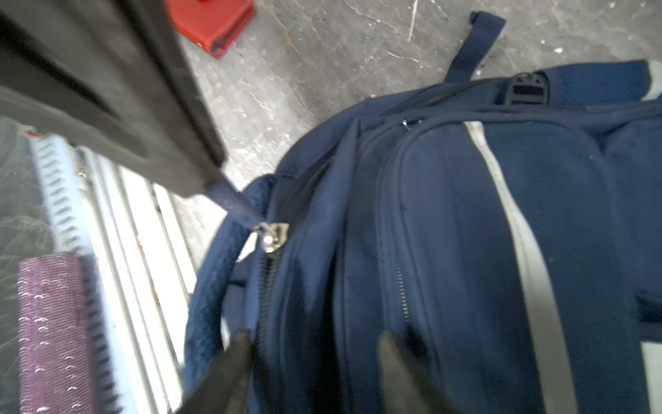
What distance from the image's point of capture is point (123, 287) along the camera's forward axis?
235 mm

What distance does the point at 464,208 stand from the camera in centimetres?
11.9

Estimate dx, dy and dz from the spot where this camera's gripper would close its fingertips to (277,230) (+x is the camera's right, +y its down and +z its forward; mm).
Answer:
(-16, -41, 3)

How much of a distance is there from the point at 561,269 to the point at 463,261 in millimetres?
51

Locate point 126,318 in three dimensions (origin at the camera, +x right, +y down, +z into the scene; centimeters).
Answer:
(-18.9, 10.4, 23.0)

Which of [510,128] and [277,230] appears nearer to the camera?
[277,230]

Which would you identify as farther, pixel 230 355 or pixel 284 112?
pixel 284 112

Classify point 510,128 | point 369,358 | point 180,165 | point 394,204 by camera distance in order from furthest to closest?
point 510,128, point 394,204, point 369,358, point 180,165

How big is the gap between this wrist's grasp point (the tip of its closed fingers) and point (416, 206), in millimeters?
75

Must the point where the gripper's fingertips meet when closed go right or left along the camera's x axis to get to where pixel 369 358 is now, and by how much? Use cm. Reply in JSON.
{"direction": "right", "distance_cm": 2.2}

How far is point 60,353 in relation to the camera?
7.81 inches

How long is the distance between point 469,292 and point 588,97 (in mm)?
189

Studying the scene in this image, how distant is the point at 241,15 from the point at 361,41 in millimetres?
136

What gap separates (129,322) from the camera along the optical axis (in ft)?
0.75

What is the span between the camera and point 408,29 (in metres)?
0.25

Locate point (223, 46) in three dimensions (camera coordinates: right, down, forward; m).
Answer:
(-0.105, -0.169, 0.260)

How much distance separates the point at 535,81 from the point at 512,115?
65 mm

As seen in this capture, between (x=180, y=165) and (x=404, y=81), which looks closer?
(x=180, y=165)

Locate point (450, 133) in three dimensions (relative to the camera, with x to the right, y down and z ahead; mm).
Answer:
(78, -40, 135)

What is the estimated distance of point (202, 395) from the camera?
2.45 inches

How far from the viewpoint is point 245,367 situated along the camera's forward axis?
0.262 ft

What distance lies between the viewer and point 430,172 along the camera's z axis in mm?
125

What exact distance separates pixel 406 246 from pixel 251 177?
17.7cm

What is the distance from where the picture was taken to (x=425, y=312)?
98 mm

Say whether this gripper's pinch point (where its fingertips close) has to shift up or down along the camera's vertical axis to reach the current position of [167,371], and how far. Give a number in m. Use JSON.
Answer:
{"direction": "down", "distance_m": 0.096}

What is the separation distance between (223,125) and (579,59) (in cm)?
36.0

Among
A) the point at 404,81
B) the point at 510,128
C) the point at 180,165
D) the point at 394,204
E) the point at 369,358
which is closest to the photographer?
the point at 180,165
